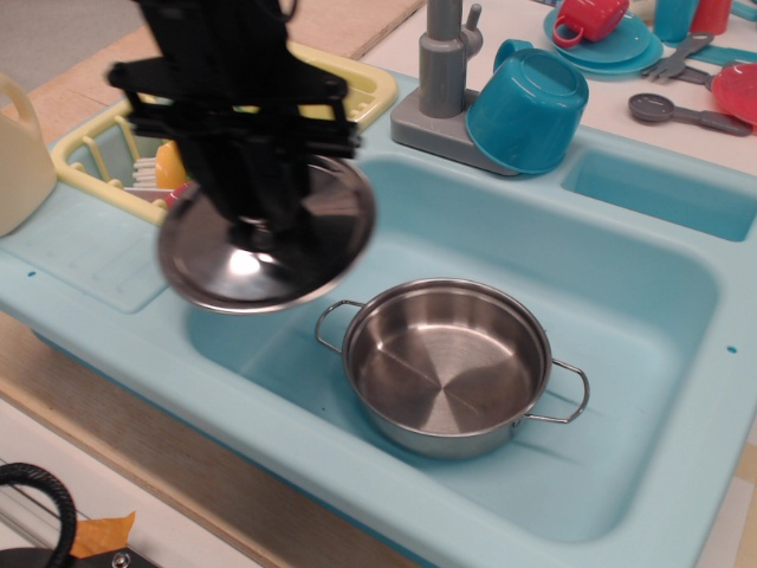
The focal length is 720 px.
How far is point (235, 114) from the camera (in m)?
0.287
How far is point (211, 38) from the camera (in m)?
0.244
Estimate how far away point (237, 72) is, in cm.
25.6
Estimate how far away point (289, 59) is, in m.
0.274
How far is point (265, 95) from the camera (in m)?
0.260
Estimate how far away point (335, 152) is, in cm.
27.3
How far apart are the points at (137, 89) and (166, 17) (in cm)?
4.5
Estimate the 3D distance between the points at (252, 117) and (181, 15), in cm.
5.2
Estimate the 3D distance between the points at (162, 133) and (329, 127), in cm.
7.7
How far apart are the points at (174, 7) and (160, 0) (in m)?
0.011
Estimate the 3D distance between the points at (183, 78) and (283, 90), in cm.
3.7
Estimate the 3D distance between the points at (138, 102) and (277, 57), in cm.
6.3
